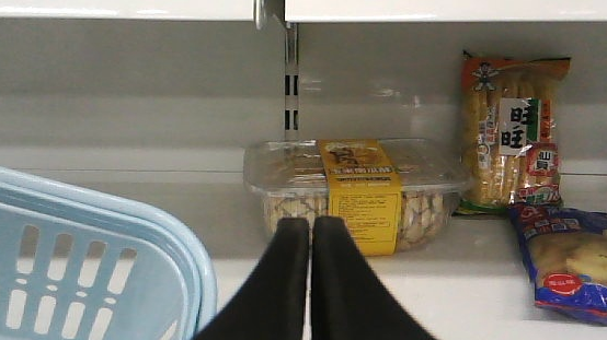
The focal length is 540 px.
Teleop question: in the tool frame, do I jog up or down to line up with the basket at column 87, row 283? Down
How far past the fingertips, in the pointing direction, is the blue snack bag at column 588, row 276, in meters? Approximately 0.291 m
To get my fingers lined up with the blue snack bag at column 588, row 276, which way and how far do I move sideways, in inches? Right 9.6 in
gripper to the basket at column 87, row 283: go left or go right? Left
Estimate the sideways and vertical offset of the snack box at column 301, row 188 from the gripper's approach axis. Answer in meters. Left 0.005 m / down 0.183 m
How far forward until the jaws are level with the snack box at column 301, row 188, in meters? Approximately 0.377 m
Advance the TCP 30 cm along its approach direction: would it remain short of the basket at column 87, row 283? No
